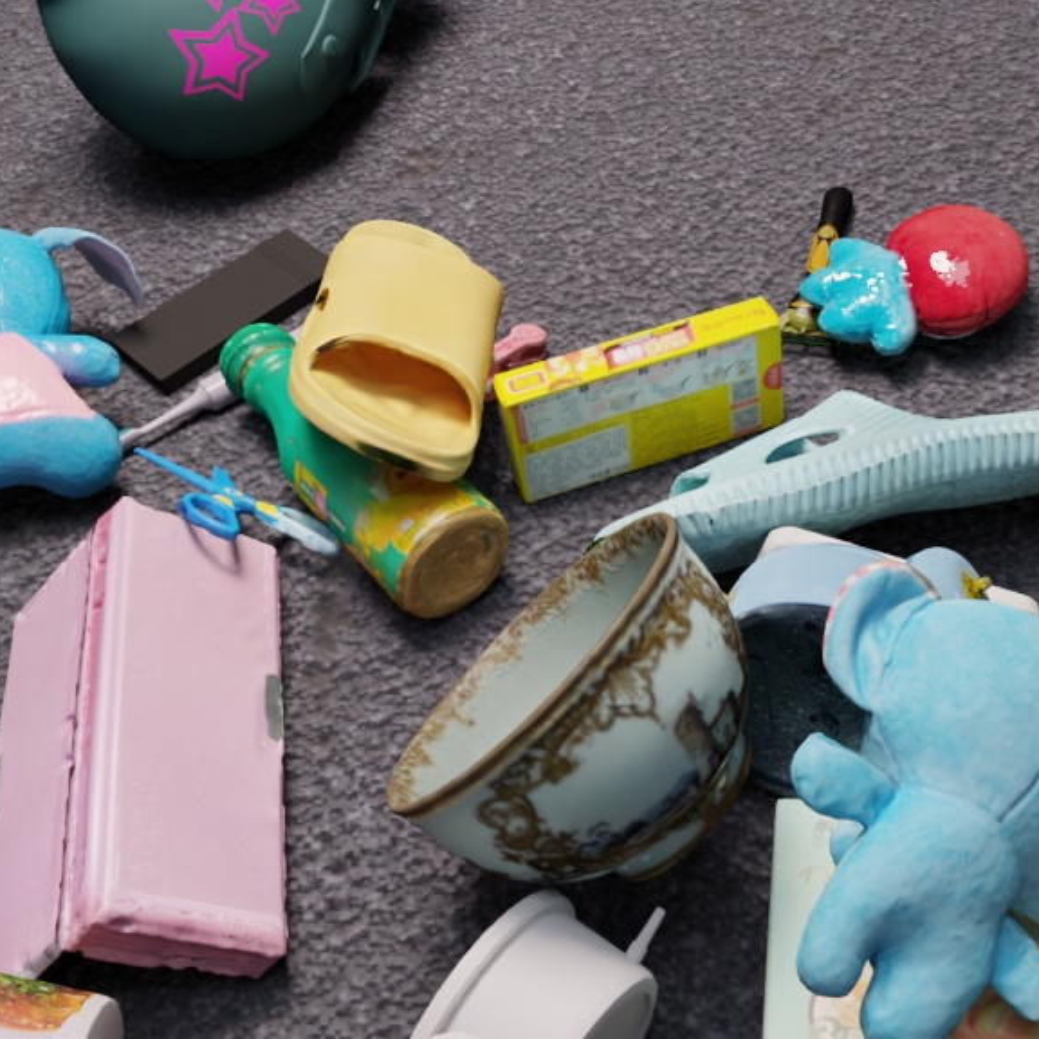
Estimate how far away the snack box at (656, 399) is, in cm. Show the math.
Edges: (504, 439), (782, 356)
Real span across the line of sight: about 15.4 cm
Apparent span = sqrt((782 - 504)^2 + (439 - 356)^2) = 290 px
Focal length: about 1660 px
Distance = focal length * real span / apparent span = 1660 * 15.4 / 290 = 88.2 cm
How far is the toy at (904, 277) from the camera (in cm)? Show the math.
Edges: (816, 317), (1026, 249)
Real span across the line of sight: about 12.5 cm
Apparent span = sqrt((1026 - 816)^2 + (317 - 249)^2) = 221 px
Distance = focal length * real span / apparent span = 1660 * 12.5 / 221 = 93.9 cm
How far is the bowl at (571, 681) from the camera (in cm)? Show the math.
Edges: (712, 575), (440, 847)
Real span across the line of sight: about 15.3 cm
Apparent span = sqrt((712 - 440)^2 + (847 - 575)^2) = 385 px
Distance = focal length * real span / apparent span = 1660 * 15.3 / 385 = 66.0 cm
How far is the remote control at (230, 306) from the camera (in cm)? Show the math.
Edges: (134, 367), (321, 251)
Real span across the line of sight: about 13.3 cm
Apparent span = sqrt((321 - 134)^2 + (367 - 251)^2) = 220 px
Distance = focal length * real span / apparent span = 1660 * 13.3 / 220 = 100.4 cm
